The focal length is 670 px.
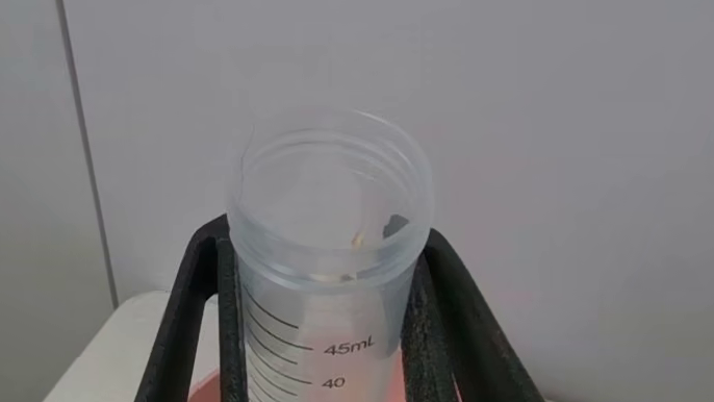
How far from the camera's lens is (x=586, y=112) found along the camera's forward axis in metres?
0.284

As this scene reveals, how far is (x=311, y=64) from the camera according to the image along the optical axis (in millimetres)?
301

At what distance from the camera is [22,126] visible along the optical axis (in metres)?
0.362

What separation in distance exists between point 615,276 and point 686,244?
0.032m

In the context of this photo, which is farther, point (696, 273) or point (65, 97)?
point (65, 97)

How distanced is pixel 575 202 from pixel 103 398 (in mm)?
259

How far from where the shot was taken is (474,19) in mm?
274

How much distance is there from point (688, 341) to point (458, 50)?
17.9 cm

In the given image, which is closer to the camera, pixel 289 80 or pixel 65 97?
pixel 289 80

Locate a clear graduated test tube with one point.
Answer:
(317, 391)

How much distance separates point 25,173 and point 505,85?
10.86 inches

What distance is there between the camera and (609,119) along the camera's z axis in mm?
284

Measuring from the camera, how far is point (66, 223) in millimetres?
399

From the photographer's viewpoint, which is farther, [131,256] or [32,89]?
[131,256]

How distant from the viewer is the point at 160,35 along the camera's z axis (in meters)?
0.311

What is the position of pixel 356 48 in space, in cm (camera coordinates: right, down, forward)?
(-0.2, -6.4, 29.2)

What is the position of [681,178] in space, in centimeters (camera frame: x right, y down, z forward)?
(12.8, -0.8, 29.1)

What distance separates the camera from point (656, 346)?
0.342 meters
